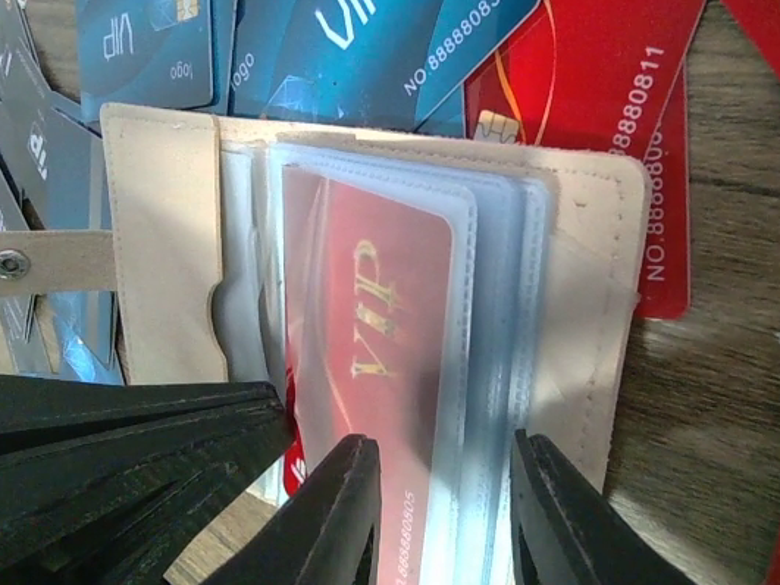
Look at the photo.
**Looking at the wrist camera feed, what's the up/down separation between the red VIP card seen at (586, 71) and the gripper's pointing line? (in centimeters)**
6 cm up

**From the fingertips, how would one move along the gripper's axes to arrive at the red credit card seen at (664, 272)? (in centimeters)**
3 cm to the right, 3 cm up, 1 cm forward

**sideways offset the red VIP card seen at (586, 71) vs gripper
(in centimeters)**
2 cm to the right

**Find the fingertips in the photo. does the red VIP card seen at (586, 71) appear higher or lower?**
higher

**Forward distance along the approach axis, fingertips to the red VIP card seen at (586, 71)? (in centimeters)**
2 cm

